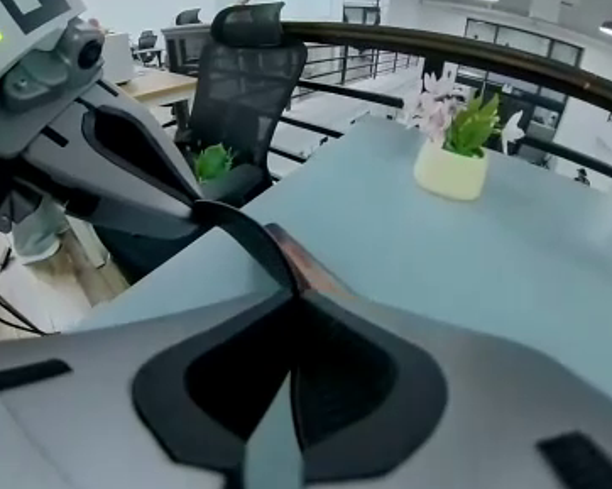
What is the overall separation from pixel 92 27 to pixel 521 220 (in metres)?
0.54

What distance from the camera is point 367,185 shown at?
398mm

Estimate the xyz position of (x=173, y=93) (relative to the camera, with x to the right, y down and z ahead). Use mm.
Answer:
(-582, -615, 882)

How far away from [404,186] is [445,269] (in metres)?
0.17

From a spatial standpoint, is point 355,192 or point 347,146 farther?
point 347,146

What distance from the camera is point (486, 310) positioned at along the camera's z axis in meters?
0.25

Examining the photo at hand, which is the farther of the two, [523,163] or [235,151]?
[235,151]

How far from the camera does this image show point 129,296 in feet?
0.80

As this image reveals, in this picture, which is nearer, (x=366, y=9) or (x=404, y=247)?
(x=404, y=247)

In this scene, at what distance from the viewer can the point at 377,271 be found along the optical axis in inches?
11.38

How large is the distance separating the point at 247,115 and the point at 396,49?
20.98 inches

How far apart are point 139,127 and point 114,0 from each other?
6.47 m

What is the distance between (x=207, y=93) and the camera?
0.82 metres

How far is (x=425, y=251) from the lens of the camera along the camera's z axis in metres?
0.31

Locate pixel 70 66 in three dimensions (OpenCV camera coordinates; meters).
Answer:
(-0.115, -0.075, 0.074)

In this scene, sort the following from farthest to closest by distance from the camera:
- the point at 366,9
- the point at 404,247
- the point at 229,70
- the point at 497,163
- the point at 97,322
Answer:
1. the point at 366,9
2. the point at 229,70
3. the point at 497,163
4. the point at 404,247
5. the point at 97,322

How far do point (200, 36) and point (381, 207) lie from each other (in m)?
1.29

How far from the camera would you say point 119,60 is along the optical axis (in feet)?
2.64

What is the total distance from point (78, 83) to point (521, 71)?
2.789 feet

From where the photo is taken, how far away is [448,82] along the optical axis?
332 millimetres

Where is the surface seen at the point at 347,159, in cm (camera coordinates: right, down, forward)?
(7.8, -15.3, 45.1)

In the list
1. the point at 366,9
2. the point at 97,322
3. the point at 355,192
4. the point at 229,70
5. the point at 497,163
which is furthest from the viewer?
the point at 366,9

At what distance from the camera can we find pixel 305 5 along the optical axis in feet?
11.75
